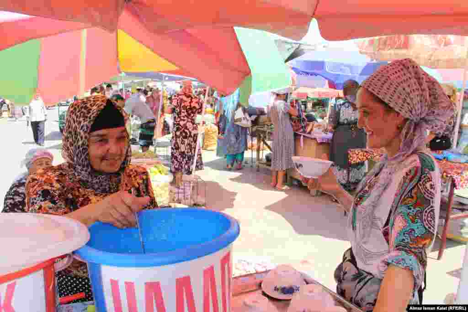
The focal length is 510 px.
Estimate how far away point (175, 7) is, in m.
1.858
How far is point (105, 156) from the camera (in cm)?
184.5
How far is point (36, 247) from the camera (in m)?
1.130
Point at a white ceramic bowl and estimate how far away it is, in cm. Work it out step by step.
Location: (283, 282)
Endpoints: (261, 287), (303, 277)
Size in pixels = √((303 - 261)² + (287 - 277)²) = 43 px
Actual size ≈ 15.7 cm
Depth = focal length · actual size / size in pixels = 510 · 15.7 / 43 = 186.2 cm
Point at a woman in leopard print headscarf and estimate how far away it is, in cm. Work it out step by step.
Location: (92, 179)
Endpoints: (72, 294), (104, 96)
Size in pixels = √((104 - 72)² + (294 - 96)²) = 201 px
Actual size ≈ 71.7 cm
Depth = focal length · actual size / size in pixels = 510 · 71.7 / 201 = 181.9 cm
